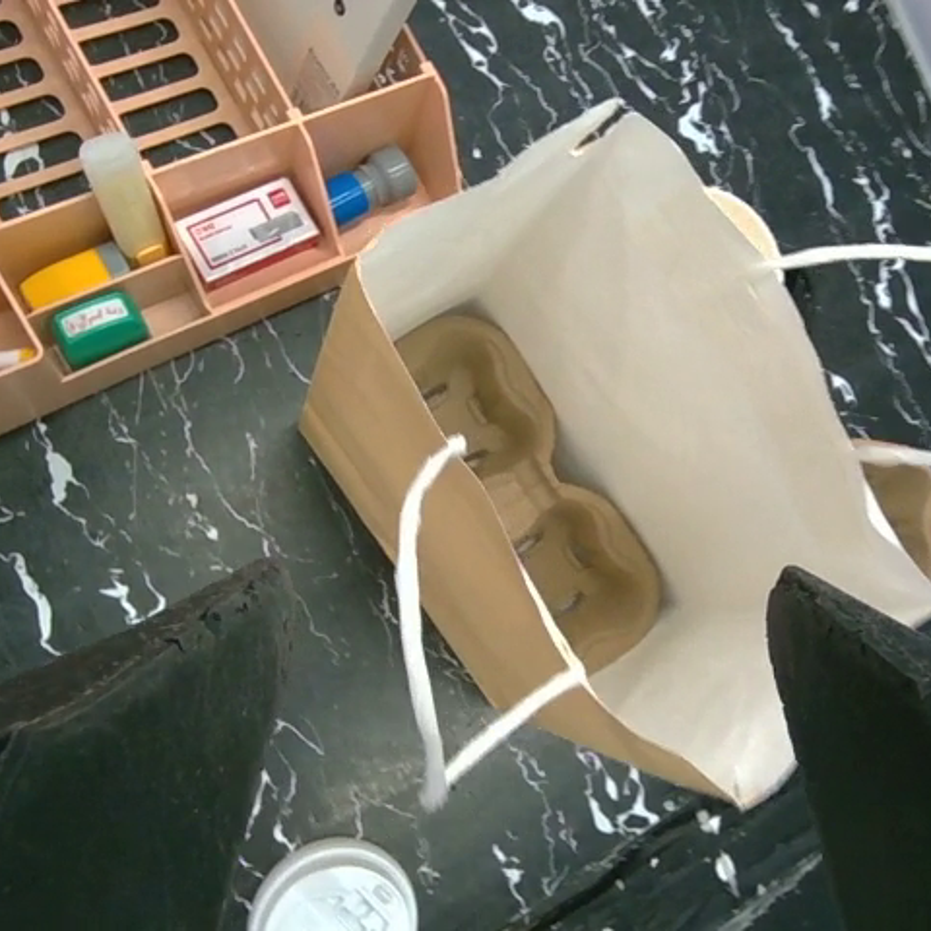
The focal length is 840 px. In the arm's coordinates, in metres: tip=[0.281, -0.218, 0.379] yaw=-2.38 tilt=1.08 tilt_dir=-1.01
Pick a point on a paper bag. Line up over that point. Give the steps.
Paper bag: at (588, 251)
Where the gripper would land: (317, 599)
Gap right in the image ~ 0.088 m
Gap up in the image ~ 0.147 m
Image right, in the arm's axes = (cos(yaw), sin(yaw)) = (cos(-2.38), sin(-2.38)) = (-0.724, -0.690)
Image up, in the arm's axes = (-sin(yaw), cos(yaw)) = (0.690, -0.724)
Move = gap right * image right + gap up * image up = 0.088 * (-0.724, -0.690) + 0.147 * (0.690, -0.724) = (0.038, -0.167) m
Goal = tip + move = (0.281, -0.218) + (0.038, -0.167) = (0.319, -0.385) m
Distance to move = sqrt(0.038**2 + (-0.167)**2) = 0.171 m
Lined up before moving (within 0.02 m)? 0.171 >= 0.02, so no
